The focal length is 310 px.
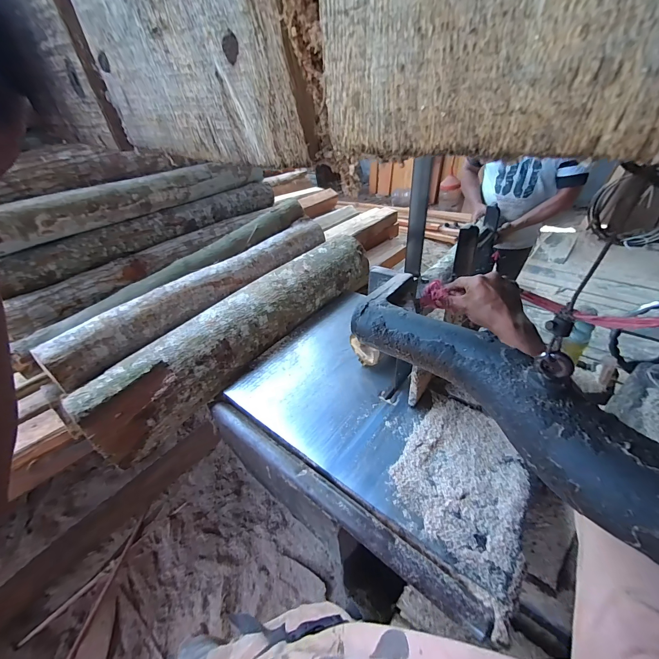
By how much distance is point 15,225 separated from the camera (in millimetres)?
883

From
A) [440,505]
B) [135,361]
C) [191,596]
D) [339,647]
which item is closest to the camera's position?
[339,647]

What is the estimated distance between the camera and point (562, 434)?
251mm

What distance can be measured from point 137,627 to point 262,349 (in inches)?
42.38

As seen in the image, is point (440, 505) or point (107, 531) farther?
point (107, 531)

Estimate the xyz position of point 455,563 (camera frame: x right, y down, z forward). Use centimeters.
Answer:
(22.0, 40.7, 54.0)

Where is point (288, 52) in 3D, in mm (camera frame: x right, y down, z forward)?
(-11, -77, 86)

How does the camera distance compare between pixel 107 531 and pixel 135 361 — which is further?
pixel 107 531

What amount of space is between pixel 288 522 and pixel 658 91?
1.50 metres

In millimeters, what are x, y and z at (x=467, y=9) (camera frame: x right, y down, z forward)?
(27, -63, 62)

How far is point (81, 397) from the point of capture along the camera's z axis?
0.73 meters

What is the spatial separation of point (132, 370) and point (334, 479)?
0.58 meters

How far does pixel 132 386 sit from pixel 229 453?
79.1cm

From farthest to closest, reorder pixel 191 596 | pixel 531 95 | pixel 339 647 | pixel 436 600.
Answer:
pixel 191 596 > pixel 436 600 > pixel 339 647 > pixel 531 95

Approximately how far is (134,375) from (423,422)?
0.74 metres

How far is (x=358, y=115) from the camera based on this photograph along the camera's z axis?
8.4 cm

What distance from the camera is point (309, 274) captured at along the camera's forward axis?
116.9 cm

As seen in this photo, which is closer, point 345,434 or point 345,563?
point 345,434

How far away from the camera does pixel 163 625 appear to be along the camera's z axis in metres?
1.10

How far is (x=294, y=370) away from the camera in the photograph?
0.94m

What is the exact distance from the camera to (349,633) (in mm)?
363

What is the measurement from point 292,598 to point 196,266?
1.25 meters

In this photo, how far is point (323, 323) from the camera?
1.14m
